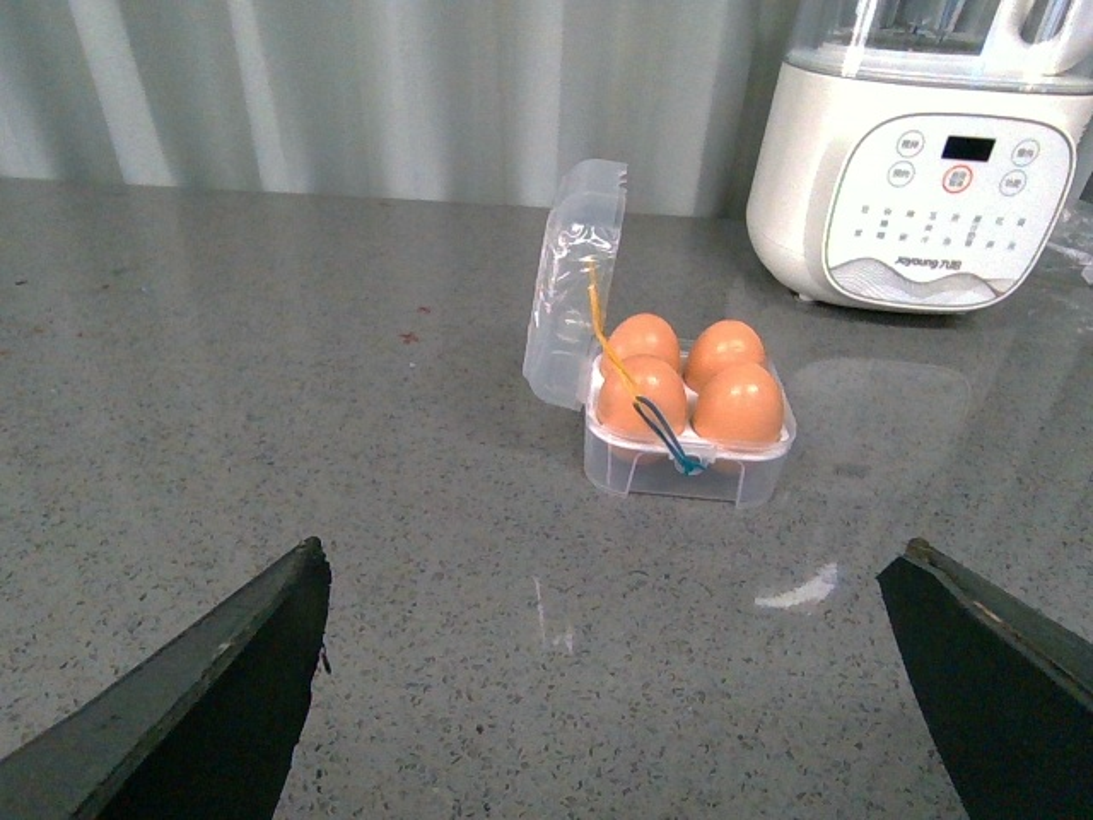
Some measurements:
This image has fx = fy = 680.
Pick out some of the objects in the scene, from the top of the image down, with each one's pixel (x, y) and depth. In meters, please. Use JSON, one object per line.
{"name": "white soymilk maker", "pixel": [919, 156], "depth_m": 0.449}
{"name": "brown egg", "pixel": [646, 333], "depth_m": 0.351}
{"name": "brown egg", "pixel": [726, 342], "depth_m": 0.349}
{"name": "brown egg", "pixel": [654, 378], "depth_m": 0.315}
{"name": "brown egg", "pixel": [742, 404], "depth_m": 0.311}

